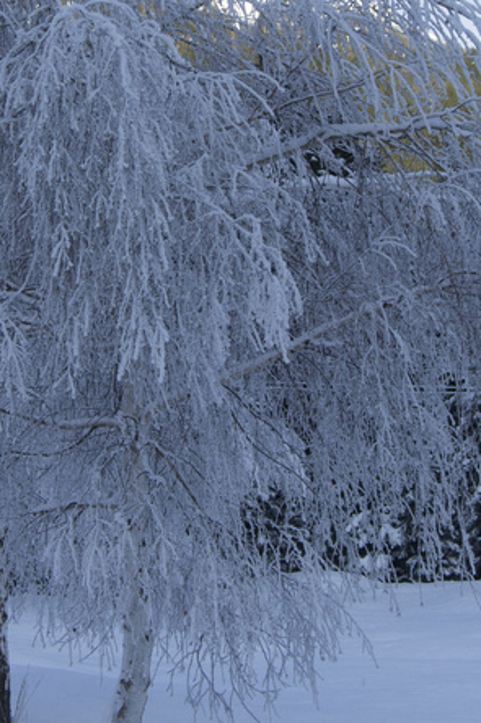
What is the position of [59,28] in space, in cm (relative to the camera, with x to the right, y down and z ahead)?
(-75, -137, 467)

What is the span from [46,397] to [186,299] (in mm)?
1227

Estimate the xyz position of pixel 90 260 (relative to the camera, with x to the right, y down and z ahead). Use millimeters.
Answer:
(-629, -421, 4872)

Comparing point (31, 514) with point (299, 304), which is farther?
point (31, 514)

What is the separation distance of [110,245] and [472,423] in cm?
243

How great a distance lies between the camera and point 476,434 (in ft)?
20.8

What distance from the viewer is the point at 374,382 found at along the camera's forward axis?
5806 millimetres

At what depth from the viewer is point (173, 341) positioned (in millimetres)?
5146

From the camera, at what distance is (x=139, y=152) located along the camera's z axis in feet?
14.9

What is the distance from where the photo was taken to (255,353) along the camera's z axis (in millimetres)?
5792

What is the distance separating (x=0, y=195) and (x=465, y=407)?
2575 millimetres

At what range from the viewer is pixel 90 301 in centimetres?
485

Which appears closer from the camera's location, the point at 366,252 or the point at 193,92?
the point at 193,92

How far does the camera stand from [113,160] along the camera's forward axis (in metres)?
4.71

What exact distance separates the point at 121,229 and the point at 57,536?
163cm

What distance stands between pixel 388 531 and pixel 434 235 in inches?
76.0

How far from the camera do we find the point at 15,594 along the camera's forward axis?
1007cm

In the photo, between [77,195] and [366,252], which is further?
[366,252]

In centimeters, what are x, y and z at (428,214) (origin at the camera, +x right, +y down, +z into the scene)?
(89, -70, 559)

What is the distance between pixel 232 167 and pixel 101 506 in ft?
5.58

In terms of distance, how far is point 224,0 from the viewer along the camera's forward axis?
5.64 m
